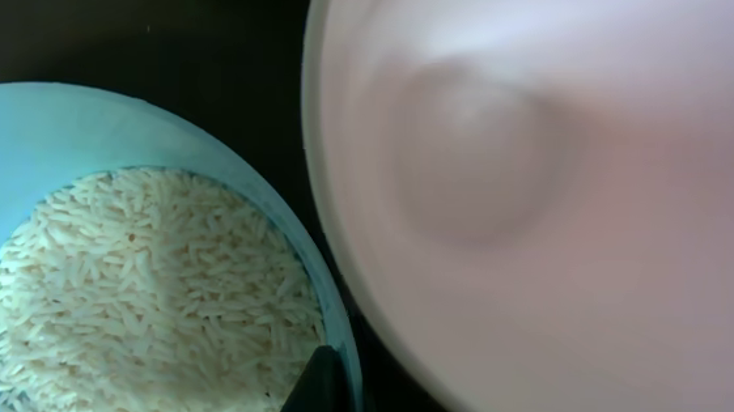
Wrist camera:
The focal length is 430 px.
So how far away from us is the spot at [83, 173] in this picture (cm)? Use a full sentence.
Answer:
The spot at [83, 173] sits 11.6 cm from the camera.
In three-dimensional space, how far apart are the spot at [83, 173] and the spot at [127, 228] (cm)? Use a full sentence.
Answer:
The real-world distance between the spot at [83, 173] and the spot at [127, 228] is approximately 2.0 cm.
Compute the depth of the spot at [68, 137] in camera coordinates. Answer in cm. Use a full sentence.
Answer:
From where the picture was taken, the spot at [68, 137] is about 10.6 cm away.
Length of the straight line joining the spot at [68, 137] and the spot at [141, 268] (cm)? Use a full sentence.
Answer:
The Euclidean distance from the spot at [68, 137] to the spot at [141, 268] measures 3.9 cm.
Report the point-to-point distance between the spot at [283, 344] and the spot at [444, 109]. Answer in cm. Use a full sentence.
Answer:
From the spot at [283, 344] to the spot at [444, 109] it is 7.9 cm.
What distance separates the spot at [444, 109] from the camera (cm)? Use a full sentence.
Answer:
The depth of the spot at [444, 109] is 12.1 cm.
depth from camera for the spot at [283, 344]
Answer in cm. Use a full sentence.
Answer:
The estimated depth of the spot at [283, 344] from the camera is 11.3 cm.
